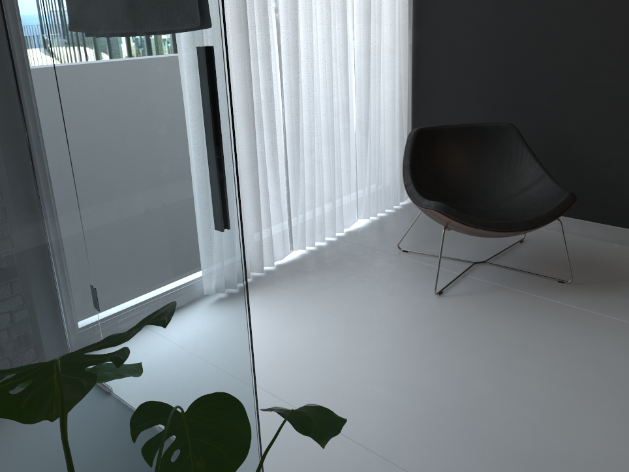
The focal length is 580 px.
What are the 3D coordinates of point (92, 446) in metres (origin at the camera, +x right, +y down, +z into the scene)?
(-0.45, 0.43, 1.21)

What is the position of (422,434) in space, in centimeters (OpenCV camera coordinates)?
(35, 64, 194)

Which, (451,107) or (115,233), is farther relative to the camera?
(451,107)

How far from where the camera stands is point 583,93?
10.2ft

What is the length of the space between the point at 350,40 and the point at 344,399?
6.74 feet

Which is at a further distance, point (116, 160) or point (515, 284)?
point (515, 284)

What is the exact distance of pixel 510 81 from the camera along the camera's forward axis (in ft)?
11.0

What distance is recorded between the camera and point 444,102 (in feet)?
12.1

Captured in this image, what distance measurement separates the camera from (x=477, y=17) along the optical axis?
133 inches

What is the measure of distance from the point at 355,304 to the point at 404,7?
1.95 meters

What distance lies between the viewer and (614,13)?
9.49ft

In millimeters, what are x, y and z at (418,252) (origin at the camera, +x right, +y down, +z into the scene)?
(583, 89, 3252)

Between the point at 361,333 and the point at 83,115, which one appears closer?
the point at 83,115

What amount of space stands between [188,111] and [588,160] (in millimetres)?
2721

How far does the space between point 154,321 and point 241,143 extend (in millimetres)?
2252

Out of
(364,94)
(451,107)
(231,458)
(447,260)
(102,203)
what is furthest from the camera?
(451,107)

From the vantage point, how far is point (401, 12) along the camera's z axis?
3.54 meters

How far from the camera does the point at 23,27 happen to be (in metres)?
0.92

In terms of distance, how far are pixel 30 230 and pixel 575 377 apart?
1946 mm

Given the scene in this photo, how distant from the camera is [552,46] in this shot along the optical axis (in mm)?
3142

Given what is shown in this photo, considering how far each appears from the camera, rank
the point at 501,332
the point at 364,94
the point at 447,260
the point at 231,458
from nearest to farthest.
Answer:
the point at 231,458 → the point at 501,332 → the point at 447,260 → the point at 364,94

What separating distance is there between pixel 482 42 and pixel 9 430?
3.19 m

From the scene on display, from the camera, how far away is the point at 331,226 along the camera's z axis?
3.48 meters
